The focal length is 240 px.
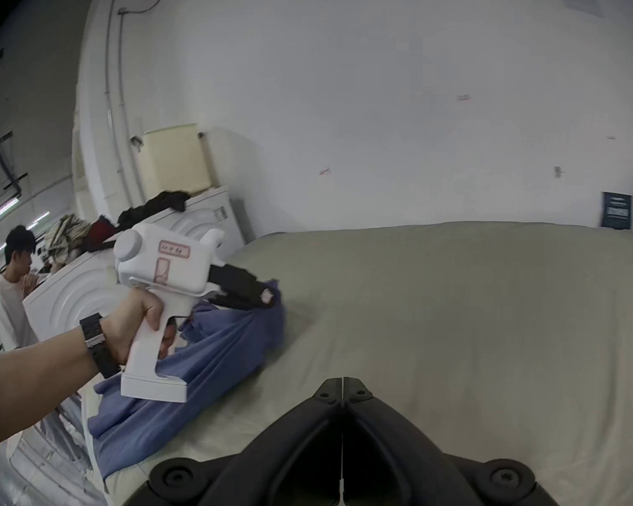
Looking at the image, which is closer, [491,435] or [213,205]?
[491,435]

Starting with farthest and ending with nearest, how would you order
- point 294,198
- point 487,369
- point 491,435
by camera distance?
point 294,198 → point 487,369 → point 491,435

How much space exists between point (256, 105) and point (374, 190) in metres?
0.812

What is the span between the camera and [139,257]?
0.758 feet

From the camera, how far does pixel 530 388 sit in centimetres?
17.5

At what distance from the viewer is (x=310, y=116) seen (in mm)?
1011

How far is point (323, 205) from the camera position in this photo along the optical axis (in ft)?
3.813

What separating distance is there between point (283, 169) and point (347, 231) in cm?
52.0

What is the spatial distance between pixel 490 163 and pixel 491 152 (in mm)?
42

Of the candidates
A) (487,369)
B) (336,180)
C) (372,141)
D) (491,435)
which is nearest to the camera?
(491,435)

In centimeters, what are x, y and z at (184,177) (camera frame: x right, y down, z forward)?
(-81.6, -47.9, 130.1)

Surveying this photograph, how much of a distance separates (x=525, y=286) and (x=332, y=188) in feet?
2.949

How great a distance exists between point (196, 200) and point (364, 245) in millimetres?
926

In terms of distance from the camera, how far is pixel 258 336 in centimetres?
36.8

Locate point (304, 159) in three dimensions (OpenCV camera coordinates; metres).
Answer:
(-0.064, -0.458, 1.122)

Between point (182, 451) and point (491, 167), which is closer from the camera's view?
point (182, 451)

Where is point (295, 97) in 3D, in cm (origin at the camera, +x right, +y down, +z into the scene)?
(-11.7, -75.0, 100.9)

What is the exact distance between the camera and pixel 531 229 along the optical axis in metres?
0.549

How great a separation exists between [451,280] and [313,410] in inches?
18.29

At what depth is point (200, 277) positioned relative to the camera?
0.287 m

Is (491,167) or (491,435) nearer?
(491,435)

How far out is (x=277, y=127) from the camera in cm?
113.0

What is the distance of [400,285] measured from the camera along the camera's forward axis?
0.485m
